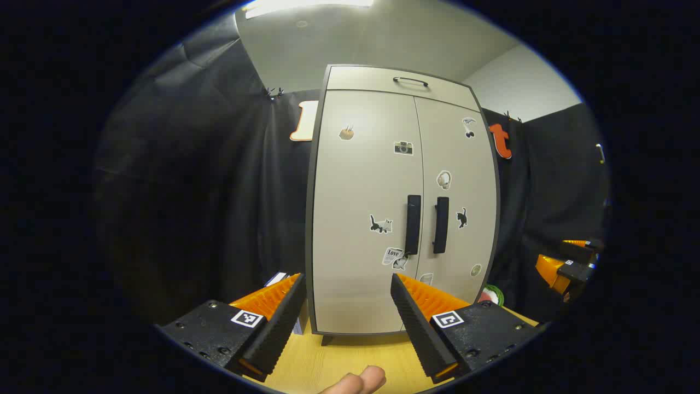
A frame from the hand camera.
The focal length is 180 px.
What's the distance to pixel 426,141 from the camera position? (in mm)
about 378 mm

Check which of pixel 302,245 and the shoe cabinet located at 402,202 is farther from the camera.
pixel 302,245

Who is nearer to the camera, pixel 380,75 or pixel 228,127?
pixel 380,75

